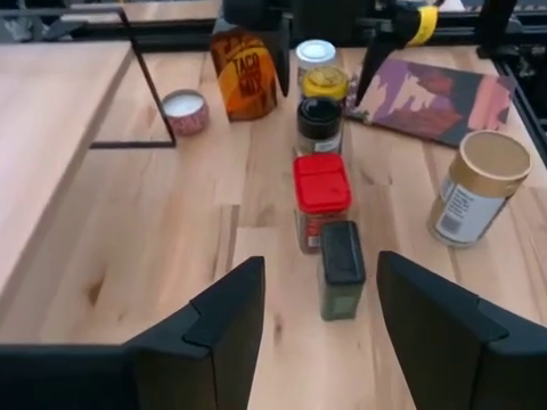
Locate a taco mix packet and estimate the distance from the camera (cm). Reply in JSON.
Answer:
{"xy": [242, 74], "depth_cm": 46.5}

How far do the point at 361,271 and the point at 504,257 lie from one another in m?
0.187

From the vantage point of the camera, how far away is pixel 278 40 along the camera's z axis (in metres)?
0.346

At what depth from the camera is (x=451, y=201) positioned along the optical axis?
331 millimetres

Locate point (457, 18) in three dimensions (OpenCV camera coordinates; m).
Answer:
(0.307, -0.310, 0.601)

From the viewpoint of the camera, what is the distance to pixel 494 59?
0.559 m

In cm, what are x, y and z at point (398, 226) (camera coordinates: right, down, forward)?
(13.6, 2.3, 39.5)

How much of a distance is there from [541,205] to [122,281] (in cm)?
46.0

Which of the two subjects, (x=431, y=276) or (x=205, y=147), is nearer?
(x=431, y=276)

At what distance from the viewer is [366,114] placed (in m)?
0.495

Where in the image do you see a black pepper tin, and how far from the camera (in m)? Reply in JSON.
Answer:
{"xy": [342, 268], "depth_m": 0.281}

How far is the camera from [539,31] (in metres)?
0.561

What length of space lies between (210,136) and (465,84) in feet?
1.197

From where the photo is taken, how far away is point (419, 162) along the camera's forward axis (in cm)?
44.7

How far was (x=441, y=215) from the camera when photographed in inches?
13.96

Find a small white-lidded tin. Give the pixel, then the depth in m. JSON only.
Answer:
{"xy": [185, 111], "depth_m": 0.481}

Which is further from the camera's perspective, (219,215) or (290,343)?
(219,215)

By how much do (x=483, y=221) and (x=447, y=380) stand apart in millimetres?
309

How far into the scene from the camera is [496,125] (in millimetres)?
461

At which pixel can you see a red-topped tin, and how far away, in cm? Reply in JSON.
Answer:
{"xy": [321, 199], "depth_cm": 32.2}
